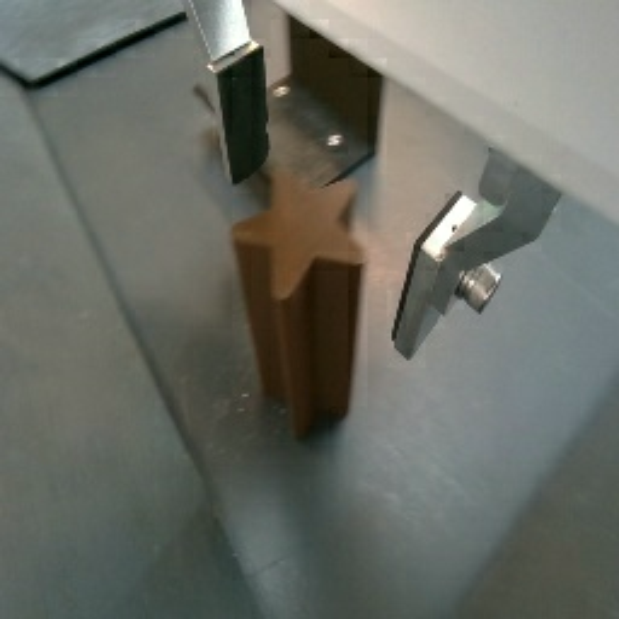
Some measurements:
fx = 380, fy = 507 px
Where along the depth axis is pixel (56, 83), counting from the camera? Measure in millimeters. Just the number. 401
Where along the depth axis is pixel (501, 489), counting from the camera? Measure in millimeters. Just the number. 196
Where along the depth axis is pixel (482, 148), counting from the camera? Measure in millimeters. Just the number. 320
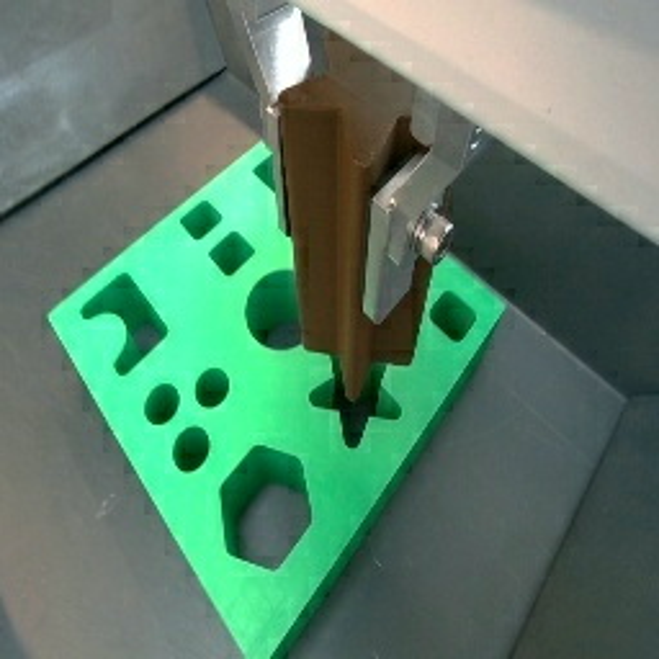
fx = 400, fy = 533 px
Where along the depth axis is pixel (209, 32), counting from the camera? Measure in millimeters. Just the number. 483
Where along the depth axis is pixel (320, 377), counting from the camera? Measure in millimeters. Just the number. 257
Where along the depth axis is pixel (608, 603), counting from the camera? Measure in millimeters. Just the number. 219
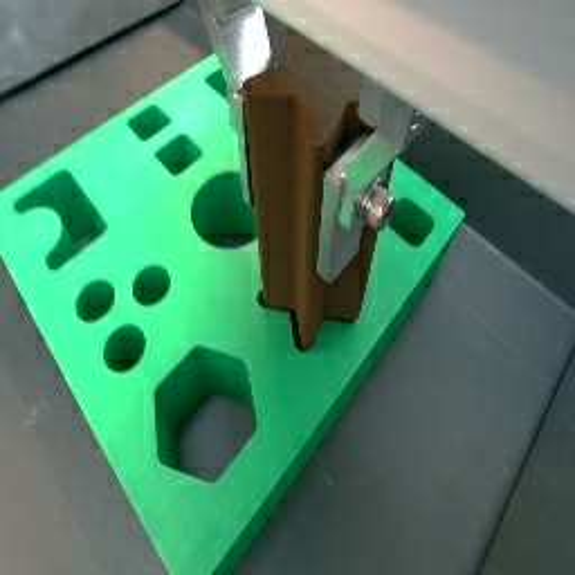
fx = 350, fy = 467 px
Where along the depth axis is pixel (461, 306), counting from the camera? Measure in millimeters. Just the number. 260
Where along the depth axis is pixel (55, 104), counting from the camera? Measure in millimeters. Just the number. 354
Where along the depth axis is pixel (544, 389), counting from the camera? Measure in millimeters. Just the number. 233
